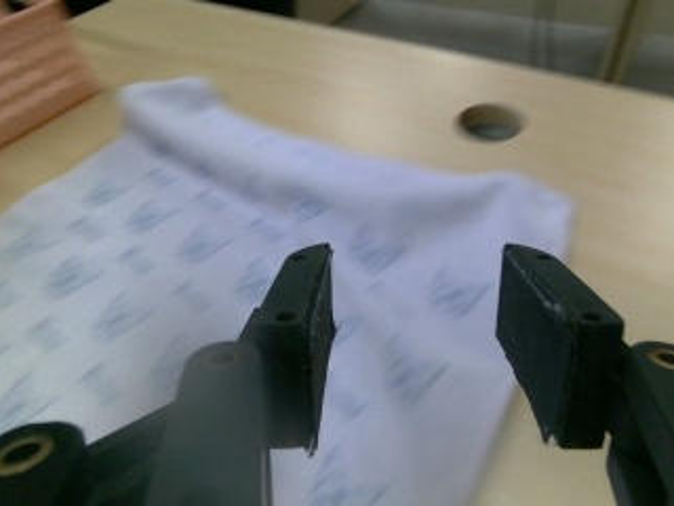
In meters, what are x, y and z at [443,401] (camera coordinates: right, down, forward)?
(0.048, 0.067, 0.202)

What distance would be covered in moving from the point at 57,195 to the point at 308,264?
0.326m

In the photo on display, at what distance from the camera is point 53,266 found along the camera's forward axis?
30.1cm

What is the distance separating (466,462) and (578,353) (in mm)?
137

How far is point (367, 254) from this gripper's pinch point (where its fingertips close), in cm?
15.5

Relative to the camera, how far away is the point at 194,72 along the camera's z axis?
44.7 cm

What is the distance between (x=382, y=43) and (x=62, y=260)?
0.326 metres

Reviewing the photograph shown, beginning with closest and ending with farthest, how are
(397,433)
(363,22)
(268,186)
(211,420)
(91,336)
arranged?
(211,420) → (397,433) → (91,336) → (268,186) → (363,22)

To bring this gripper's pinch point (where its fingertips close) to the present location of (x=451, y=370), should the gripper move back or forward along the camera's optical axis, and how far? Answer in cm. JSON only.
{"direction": "forward", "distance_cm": 10.0}

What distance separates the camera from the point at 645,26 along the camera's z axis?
1134 millimetres

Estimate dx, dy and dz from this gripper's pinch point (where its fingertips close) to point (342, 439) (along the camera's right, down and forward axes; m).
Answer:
(-0.016, 0.073, 0.088)

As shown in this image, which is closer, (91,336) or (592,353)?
(592,353)

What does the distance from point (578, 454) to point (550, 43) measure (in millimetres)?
1672

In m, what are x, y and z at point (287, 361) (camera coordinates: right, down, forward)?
(-0.008, 0.017, 0.074)

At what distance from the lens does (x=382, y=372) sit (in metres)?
0.216

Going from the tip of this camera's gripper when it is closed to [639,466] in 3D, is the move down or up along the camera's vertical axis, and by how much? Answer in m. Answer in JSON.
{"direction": "down", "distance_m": 0.022}

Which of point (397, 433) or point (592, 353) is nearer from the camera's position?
point (592, 353)

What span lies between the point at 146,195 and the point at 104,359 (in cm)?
12.9

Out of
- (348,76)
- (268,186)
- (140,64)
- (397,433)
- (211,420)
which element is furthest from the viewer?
(140,64)

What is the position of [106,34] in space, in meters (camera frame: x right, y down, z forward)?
(-0.260, -0.247, 0.539)

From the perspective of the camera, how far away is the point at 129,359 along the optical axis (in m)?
0.245

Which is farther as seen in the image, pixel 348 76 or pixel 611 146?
pixel 348 76

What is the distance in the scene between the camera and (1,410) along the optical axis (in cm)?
23.8

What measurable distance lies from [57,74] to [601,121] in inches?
17.69

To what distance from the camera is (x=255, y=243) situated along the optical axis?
28.5 cm

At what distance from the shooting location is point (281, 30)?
0.482 m

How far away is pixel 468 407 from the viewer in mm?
198
